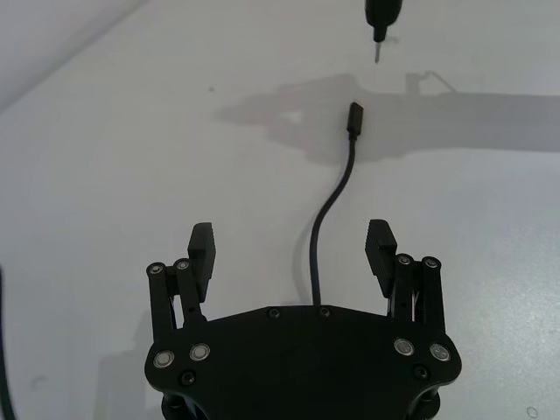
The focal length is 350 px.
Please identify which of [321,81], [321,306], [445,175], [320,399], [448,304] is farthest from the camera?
[321,81]

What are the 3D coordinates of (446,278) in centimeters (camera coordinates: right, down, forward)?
(10.8, 4.4, 22.2)

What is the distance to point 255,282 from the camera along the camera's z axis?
24.3 cm

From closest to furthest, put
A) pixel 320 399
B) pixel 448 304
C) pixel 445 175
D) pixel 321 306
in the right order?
pixel 320 399, pixel 321 306, pixel 448 304, pixel 445 175

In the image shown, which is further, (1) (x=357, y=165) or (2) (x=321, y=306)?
(1) (x=357, y=165)

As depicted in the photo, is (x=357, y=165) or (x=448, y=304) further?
(x=357, y=165)

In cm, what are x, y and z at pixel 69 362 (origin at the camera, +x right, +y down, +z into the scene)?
(-13.9, 10.0, 22.5)

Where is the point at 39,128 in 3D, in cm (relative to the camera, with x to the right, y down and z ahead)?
(-25.1, -8.8, 35.8)

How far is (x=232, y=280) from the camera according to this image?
246 mm

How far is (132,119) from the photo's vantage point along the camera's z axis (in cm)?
34.9

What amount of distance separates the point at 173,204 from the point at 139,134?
97 mm

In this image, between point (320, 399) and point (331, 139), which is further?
point (331, 139)

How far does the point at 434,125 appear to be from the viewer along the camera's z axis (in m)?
0.29

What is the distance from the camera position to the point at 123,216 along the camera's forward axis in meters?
0.29

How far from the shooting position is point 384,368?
97mm

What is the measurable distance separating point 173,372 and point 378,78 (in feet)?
1.04

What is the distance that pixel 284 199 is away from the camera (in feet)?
0.90

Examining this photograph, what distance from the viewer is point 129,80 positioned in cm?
38.6

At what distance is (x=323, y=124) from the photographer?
12.12 inches

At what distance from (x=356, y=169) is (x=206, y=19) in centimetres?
30.6

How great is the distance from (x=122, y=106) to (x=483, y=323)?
14.71 inches

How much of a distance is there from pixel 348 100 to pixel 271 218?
0.14 metres

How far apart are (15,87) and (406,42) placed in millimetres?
429
